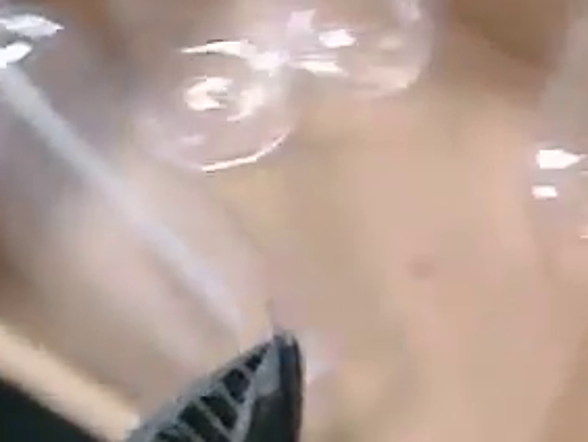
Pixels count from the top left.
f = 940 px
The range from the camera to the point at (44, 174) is 20.4 centimetres.
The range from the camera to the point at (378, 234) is 23.7 centimetres.
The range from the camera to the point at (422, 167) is 24.3 centimetres.
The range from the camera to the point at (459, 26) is 25.5 centimetres.
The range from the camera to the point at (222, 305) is 22.1 centimetres.
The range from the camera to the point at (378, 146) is 24.5 centimetres.
